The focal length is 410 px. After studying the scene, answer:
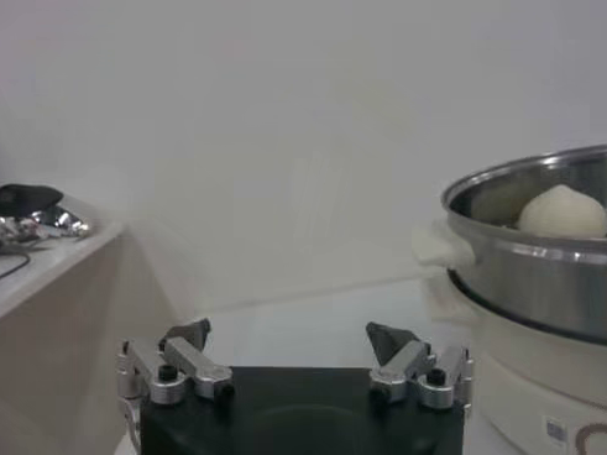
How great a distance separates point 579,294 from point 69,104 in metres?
0.739

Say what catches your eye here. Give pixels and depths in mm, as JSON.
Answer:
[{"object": "steamer wall", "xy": [570, 283], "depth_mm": 272}]

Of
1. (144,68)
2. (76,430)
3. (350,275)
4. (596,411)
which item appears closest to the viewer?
(596,411)

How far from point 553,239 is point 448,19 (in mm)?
494

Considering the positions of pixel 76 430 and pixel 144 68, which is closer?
pixel 144 68

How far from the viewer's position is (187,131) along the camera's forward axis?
676 millimetres

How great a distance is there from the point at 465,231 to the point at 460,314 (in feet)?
0.263

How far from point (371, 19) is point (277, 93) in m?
0.182

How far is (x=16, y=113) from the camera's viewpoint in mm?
664

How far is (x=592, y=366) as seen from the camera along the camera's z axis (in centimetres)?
28.5

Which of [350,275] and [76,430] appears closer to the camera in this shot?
[350,275]

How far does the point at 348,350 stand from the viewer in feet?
1.889

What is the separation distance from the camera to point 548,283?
28.4 centimetres

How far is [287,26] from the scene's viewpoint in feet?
2.081

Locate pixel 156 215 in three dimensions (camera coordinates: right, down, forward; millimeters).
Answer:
(-267, -21, 716)

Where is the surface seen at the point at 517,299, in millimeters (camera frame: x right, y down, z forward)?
(157, 53, 309)

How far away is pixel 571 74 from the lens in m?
0.659

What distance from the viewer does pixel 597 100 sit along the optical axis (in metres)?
0.669
